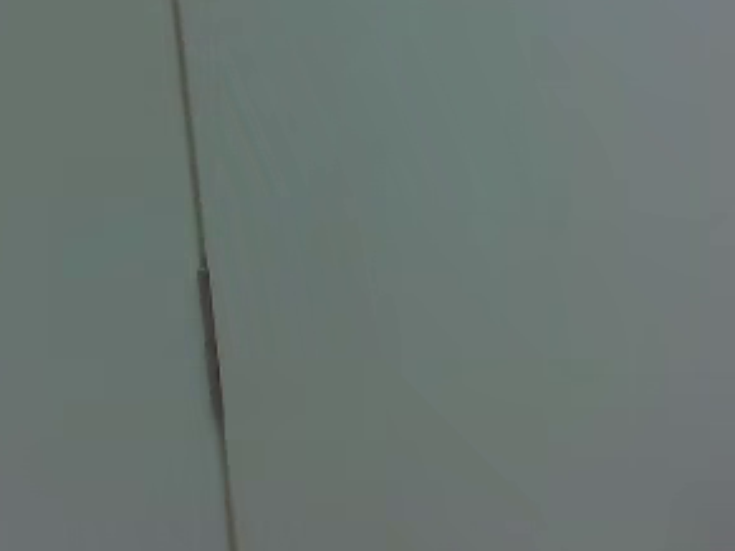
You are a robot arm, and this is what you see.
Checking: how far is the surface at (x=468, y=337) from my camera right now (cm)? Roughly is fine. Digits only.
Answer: 40
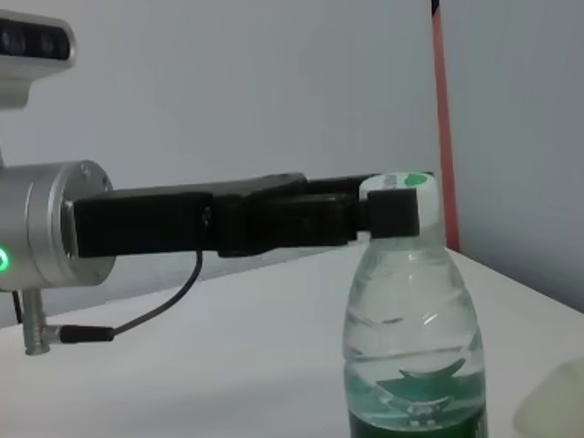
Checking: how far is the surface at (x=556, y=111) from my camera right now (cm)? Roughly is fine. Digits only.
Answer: 71
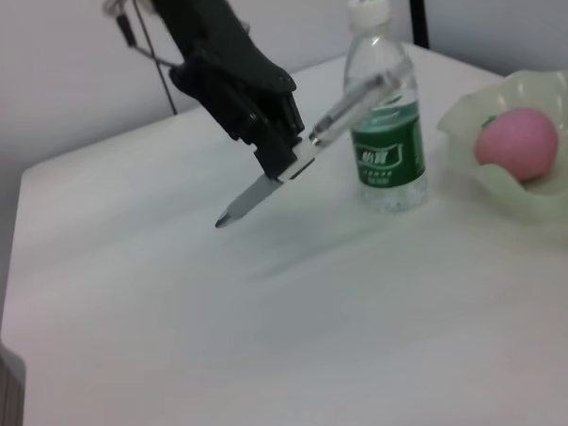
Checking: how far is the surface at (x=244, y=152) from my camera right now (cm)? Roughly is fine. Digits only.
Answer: 69
